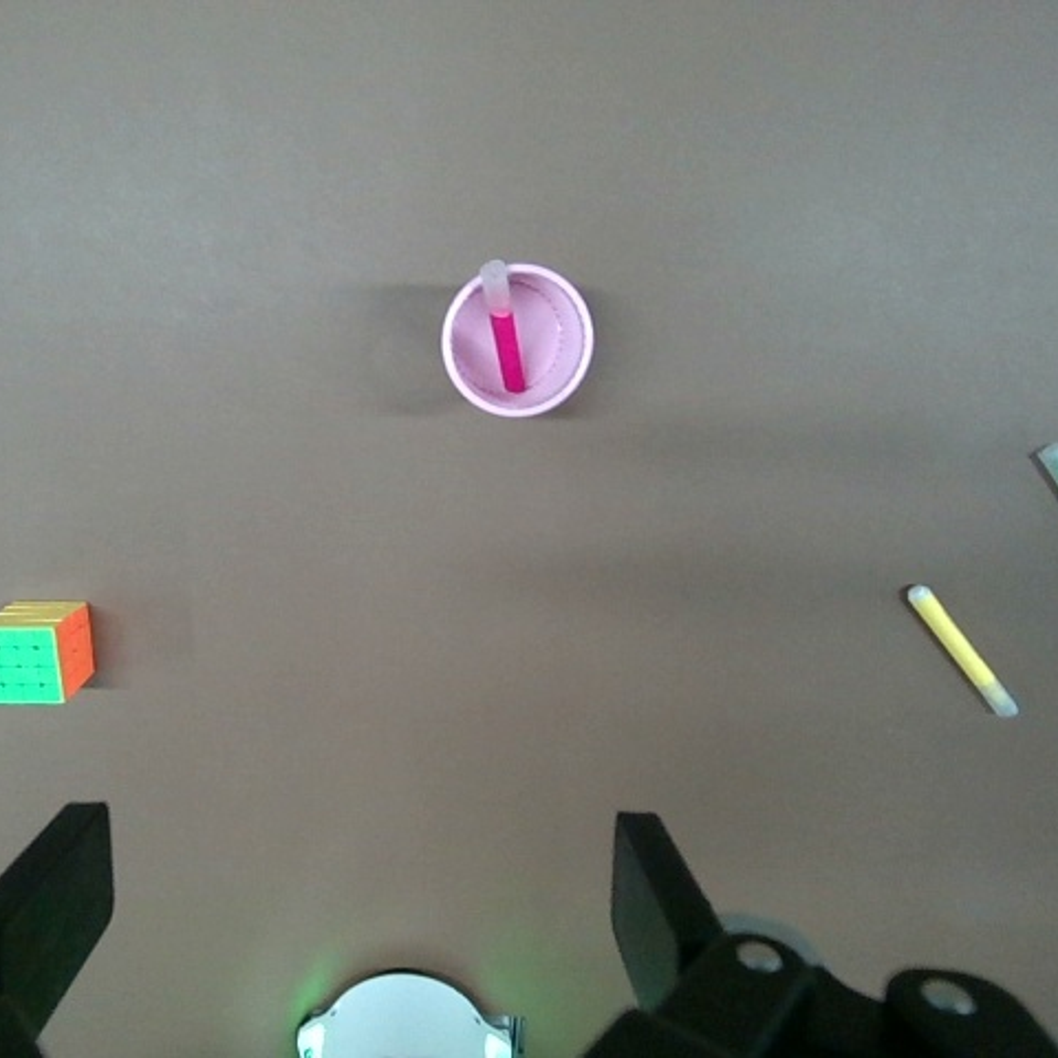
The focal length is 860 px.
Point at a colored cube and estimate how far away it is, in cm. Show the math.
Location: (36, 644)
Edge pixels: (35, 602), (35, 704)
Span in pixels = 704 − 602 = 102 px
Actual span ≈ 7.7 cm
Distance = focal length × actual span ÷ span in pixels = 860 × 7.7 ÷ 102 = 64.9 cm
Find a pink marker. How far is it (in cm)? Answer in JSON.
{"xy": [494, 274], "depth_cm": 48.9}
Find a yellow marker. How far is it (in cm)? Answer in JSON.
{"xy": [931, 611], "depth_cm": 63.2}
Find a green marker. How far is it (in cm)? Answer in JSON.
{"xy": [1054, 457], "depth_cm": 60.5}
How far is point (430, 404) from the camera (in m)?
0.616
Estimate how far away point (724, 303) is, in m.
0.592
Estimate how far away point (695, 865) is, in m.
0.704
